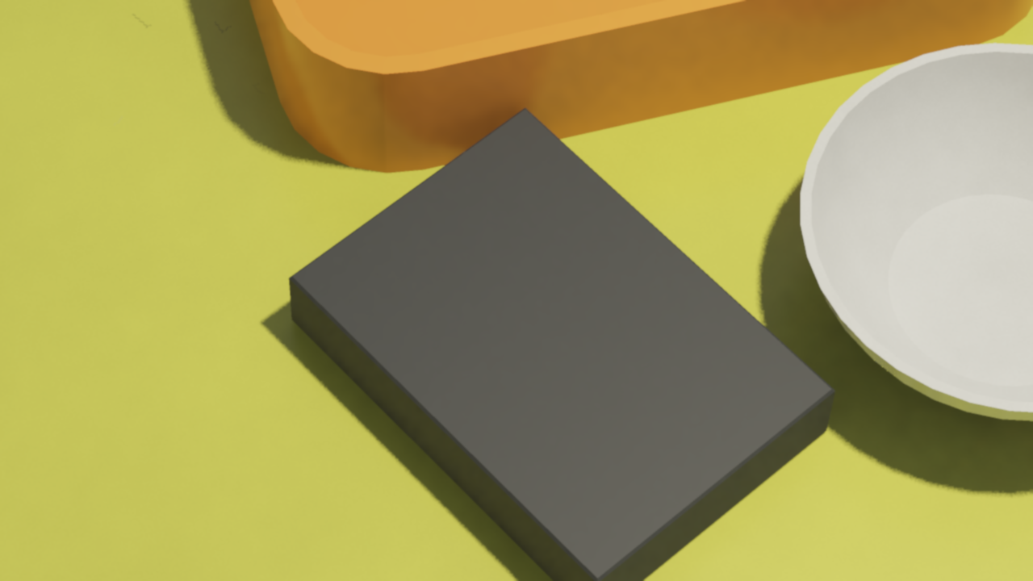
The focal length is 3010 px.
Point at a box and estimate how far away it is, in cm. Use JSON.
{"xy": [560, 357], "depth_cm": 82.5}
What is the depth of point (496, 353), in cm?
82.5
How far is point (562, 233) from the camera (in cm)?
84.7
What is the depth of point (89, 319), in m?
0.86
